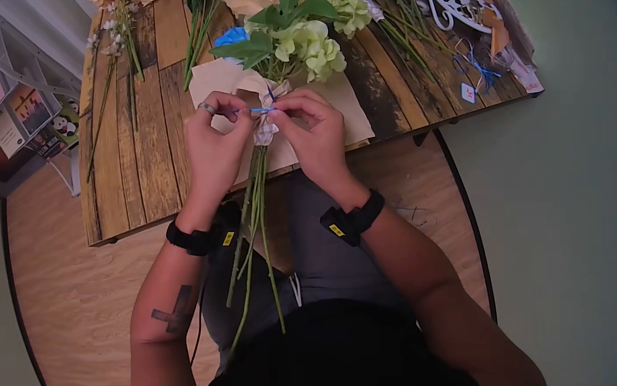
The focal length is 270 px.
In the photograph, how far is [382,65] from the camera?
1.567 feet

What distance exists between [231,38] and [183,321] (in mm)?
436

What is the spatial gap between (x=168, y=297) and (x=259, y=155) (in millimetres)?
240

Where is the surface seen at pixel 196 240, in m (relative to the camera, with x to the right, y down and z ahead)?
(-0.145, 0.062, 0.324)

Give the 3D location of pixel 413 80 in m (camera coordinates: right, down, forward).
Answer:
(0.214, -0.220, 0.473)

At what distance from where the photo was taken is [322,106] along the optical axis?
1.097 feet

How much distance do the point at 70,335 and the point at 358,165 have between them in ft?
6.253

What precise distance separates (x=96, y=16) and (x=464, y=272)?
182.1 cm

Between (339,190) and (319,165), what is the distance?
4.3 centimetres

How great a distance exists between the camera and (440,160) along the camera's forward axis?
120.1 cm

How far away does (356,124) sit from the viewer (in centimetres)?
44.5

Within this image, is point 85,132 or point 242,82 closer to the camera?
point 242,82

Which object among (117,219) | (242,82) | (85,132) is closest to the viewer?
(242,82)

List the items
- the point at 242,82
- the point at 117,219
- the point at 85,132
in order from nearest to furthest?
the point at 242,82
the point at 117,219
the point at 85,132

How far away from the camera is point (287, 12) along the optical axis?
0.277 m

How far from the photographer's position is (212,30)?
0.494m

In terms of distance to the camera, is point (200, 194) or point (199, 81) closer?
point (200, 194)

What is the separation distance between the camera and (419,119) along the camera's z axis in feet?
1.494

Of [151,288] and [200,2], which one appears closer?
[151,288]

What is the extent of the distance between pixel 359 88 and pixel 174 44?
0.425 meters

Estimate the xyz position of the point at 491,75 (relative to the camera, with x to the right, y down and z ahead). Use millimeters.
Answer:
(439, -271, 476)

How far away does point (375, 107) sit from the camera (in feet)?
1.499

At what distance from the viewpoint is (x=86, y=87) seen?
0.475m
